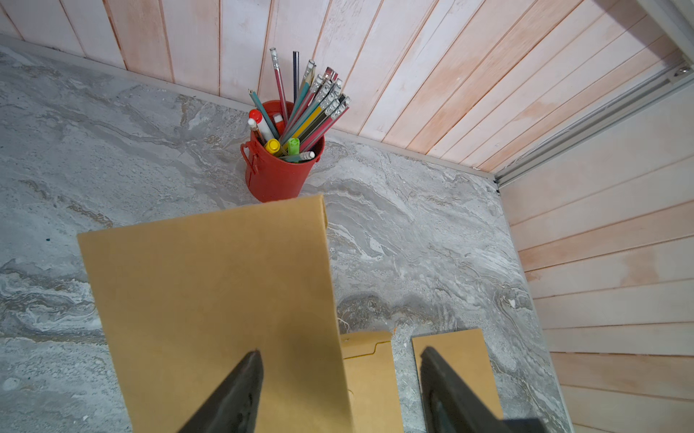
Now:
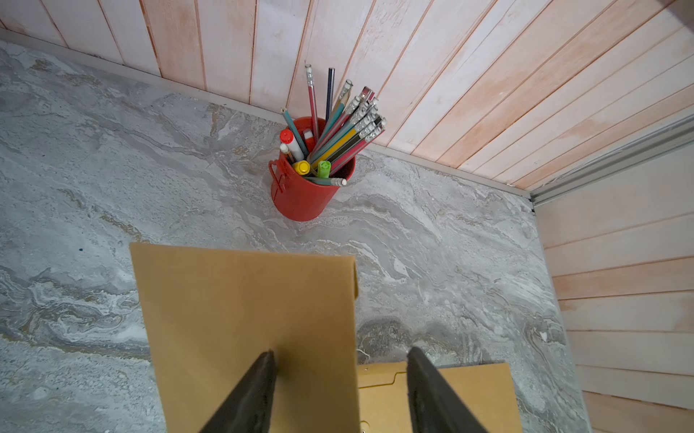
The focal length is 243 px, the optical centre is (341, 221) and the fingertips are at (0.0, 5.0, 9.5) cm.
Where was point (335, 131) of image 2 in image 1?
[303, 110]
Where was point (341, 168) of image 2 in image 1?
[311, 147]
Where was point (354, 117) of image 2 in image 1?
[319, 95]
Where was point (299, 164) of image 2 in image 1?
[269, 143]
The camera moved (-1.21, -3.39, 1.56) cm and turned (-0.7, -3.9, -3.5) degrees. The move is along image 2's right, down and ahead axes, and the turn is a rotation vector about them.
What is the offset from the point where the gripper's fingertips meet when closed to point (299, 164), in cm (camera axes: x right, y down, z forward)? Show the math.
In image 1: (269, 143)
Lens distortion: small
Without the rotation = (269, 143) rotated by (0.7, 3.9, 3.5) degrees = (291, 137)
Parallax in y = 137 − 164 = -27 px
Pixels from centre = 137 − 221 = -84 px
Depth = (focal length × move down − pixels from centre × move ahead) / parallax = (243 × (-3.39) − (-84) × 1.56) / (-27) = (-823.77 − (-131.04)) / (-27) = -692.73 / (-27) = 25.7 cm
Right of the camera ≈ -4.4 cm
Down from the camera ≈ -5.6 cm
From the fingertips = (right, down, depth) − fingertips = (-4.4, -5.6, 25.7) − (0.0, 5.0, 9.5) = (-4.4, -10.6, 16.2) cm
Would the fingertips close on that exact spot? no
